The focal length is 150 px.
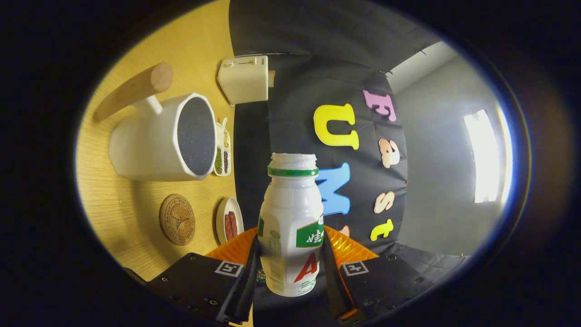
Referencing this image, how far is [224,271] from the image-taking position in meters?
0.057

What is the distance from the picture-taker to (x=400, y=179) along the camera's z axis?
90.0cm

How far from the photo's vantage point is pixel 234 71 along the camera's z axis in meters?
0.324

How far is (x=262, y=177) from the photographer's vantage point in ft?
2.392

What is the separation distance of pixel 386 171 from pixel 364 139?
30.3 cm

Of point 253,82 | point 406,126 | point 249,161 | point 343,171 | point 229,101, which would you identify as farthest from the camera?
point 406,126

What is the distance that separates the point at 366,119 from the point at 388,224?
88.7cm

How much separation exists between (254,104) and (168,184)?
703 millimetres

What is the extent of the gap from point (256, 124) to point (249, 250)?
0.737 metres

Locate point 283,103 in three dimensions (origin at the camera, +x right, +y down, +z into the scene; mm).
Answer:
(-61, -421, 759)

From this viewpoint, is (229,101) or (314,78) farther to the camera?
(314,78)

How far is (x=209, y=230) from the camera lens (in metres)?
0.272

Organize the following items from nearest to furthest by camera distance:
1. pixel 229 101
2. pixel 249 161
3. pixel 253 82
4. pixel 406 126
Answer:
pixel 253 82, pixel 229 101, pixel 249 161, pixel 406 126

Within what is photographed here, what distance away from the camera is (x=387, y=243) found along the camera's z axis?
0.882 m

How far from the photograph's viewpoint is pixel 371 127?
87.3cm

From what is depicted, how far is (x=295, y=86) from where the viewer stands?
775 mm

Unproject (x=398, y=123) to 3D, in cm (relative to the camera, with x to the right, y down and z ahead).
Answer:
(85.4, -43.0, 93.7)

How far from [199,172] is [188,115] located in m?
0.058

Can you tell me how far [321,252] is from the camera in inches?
4.20

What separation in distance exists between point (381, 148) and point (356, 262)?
100.7 cm

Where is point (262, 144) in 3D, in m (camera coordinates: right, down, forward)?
(-0.158, -0.146, 0.732)

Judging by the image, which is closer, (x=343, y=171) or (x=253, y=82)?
(x=253, y=82)

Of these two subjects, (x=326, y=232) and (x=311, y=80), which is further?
(x=311, y=80)
